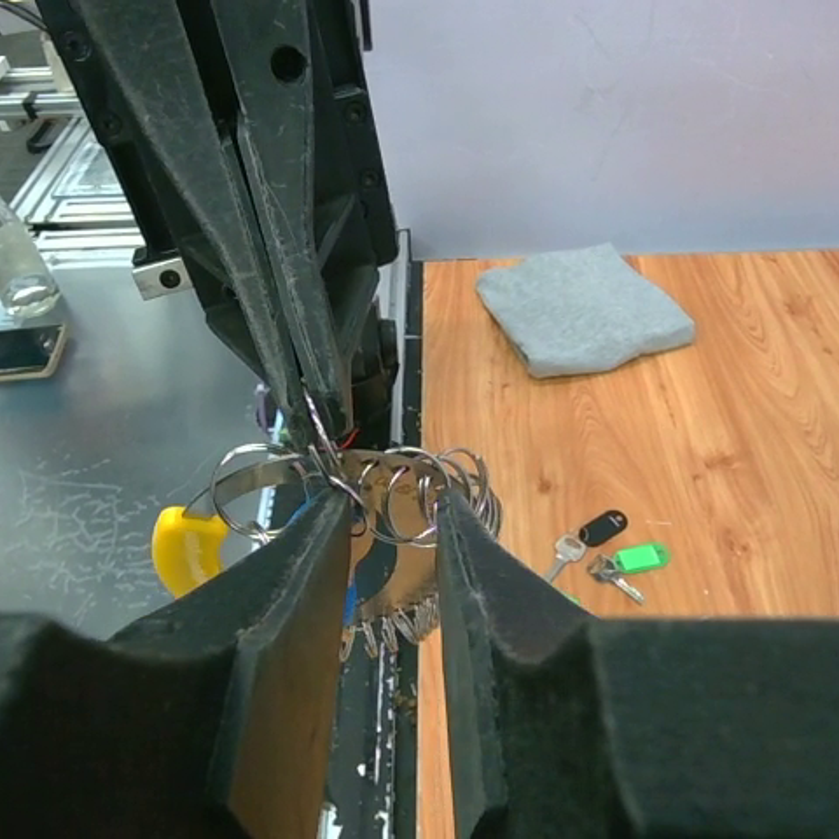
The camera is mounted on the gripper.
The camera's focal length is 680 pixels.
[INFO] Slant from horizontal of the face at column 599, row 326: 5 degrees
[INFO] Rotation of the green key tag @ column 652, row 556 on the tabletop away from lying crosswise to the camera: 10 degrees
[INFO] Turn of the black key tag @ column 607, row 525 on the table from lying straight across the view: 32 degrees
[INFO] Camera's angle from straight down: 40 degrees
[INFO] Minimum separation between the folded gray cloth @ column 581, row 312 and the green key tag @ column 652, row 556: 0.201 m
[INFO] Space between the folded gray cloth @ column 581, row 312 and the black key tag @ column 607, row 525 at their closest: 0.164 m
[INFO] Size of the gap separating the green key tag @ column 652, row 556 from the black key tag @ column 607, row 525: 0.016 m
